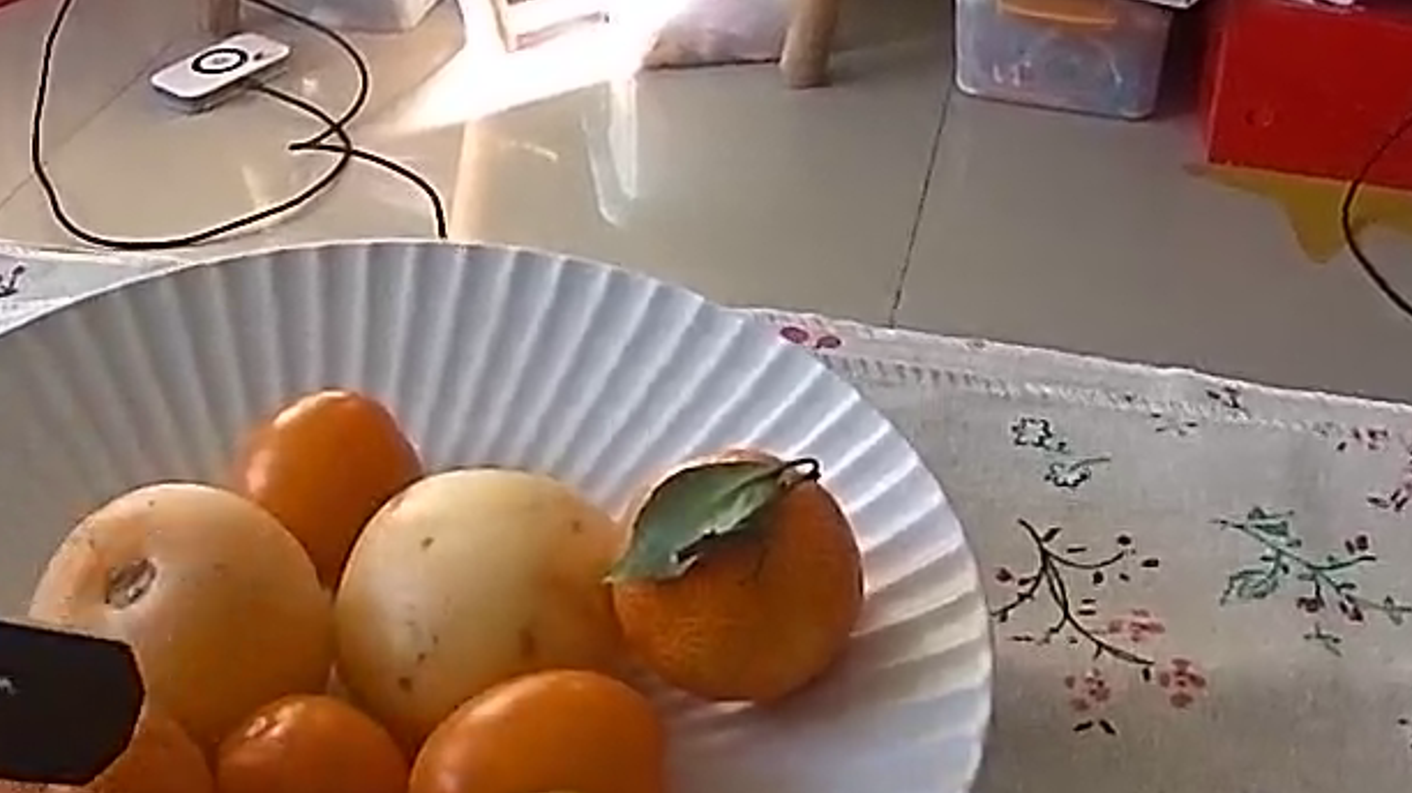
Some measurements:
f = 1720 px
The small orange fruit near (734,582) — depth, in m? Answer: 0.246 metres
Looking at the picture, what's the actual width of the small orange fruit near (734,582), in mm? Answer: 37 millimetres
